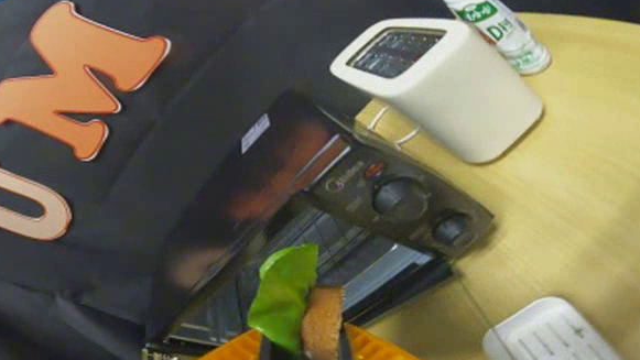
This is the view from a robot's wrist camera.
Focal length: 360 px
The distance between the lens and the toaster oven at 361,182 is 23.2 centimetres.
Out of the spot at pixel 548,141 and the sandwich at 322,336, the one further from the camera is the spot at pixel 548,141.
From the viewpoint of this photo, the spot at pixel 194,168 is 71.2 centimetres away.
